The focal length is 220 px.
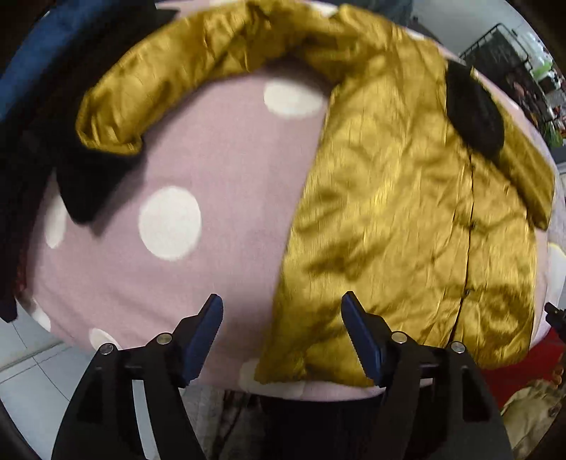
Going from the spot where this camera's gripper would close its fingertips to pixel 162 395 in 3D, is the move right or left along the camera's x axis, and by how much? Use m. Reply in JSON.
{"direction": "left", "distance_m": 0.035}

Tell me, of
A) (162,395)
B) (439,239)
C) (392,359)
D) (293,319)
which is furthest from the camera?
(439,239)

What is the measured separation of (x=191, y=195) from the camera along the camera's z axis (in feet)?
0.648

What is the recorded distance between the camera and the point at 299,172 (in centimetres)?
20.8

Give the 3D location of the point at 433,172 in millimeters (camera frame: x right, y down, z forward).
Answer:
(182, -79, 209)

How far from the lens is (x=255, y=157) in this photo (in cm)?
20.5

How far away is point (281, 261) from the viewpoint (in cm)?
20.2

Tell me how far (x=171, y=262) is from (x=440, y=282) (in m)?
0.299

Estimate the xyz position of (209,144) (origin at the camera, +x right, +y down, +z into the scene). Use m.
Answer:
(-0.076, -0.097, 0.201)

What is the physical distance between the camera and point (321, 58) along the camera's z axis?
18.1 cm

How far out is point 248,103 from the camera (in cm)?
20.6

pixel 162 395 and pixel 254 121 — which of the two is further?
pixel 254 121

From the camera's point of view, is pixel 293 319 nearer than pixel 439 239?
Yes

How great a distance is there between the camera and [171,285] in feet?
0.628

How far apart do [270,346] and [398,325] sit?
0.447 ft

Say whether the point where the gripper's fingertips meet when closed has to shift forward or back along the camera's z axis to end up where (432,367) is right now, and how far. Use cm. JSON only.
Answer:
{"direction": "back", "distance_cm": 7.5}

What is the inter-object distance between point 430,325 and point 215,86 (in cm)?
38.1

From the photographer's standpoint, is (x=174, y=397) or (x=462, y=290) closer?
(x=174, y=397)

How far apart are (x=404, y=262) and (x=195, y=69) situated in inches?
12.30

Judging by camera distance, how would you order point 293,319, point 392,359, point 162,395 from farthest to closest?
point 293,319 > point 392,359 > point 162,395

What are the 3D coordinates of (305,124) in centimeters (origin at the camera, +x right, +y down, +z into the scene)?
(2.4, -12.3, 21.1)

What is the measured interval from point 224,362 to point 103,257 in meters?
0.180

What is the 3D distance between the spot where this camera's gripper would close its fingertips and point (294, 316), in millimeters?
46

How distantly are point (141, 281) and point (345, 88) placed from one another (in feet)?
0.986

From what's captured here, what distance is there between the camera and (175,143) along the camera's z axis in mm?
197

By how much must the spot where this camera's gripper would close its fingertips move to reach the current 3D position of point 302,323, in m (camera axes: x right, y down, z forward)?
(0.016, 0.034, 0.035)

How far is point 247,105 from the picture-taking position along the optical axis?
206 mm
